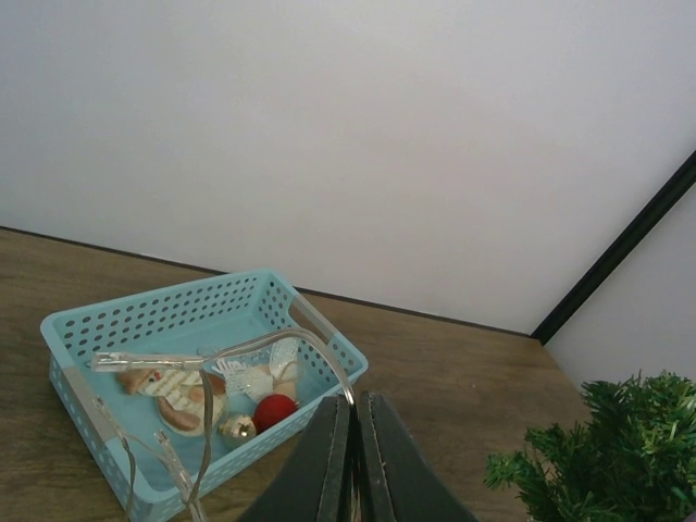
### For my depth test, please say which of pixel (x=477, y=147) and pixel (x=19, y=325) is the farther object. Reply in plain English.
Of the pair pixel (x=477, y=147) and pixel (x=19, y=325), the one farther out is pixel (x=477, y=147).

### Tell me the distance from the viewpoint to pixel (x=439, y=162). Round it. Reply in plain English.
Pixel (x=439, y=162) is at a depth of 70 cm.

### How far off is pixel (x=468, y=340) from whoever took this picture? Round it. Reply in plain English.
The camera is separated from pixel (x=468, y=340) by 86 cm.

### Given 100 cm, is pixel (x=63, y=193) nearer the camera than that?
Yes

### What's the camera's distance to pixel (x=84, y=340)? Round it. Reply in plain English.
Seen from the camera, pixel (x=84, y=340) lies at a depth of 44 cm.

### Find the distance between pixel (x=20, y=189) and the camera. Round it. Reply in plain English.
Seen from the camera, pixel (x=20, y=189) lies at a depth of 57 cm.

